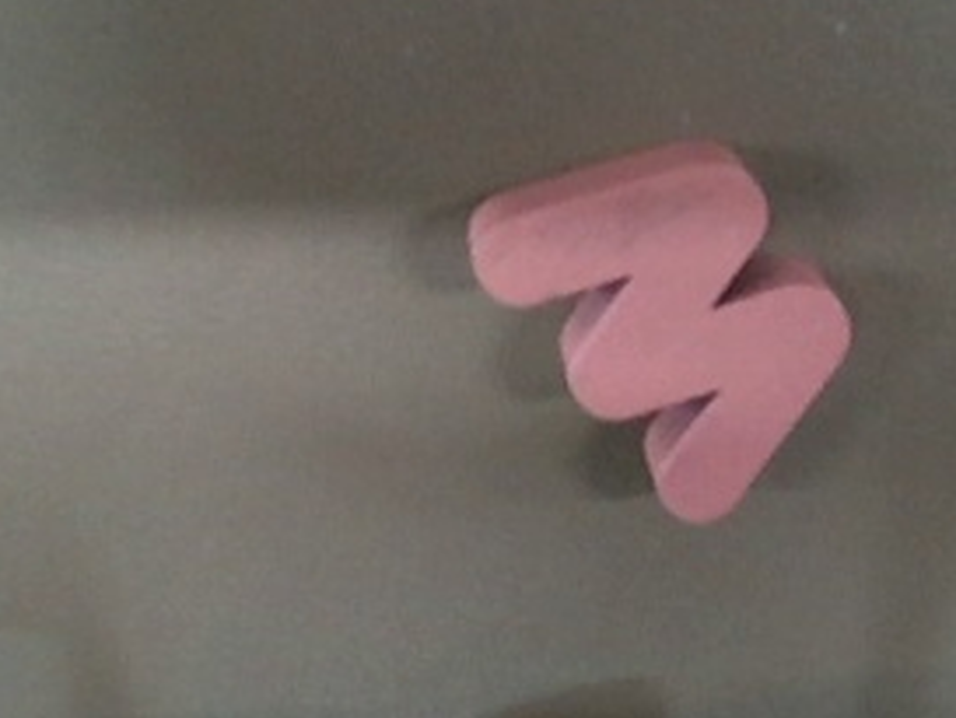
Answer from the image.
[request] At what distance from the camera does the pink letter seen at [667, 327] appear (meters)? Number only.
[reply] 0.120
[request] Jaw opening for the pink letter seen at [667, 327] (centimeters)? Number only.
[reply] 3.2
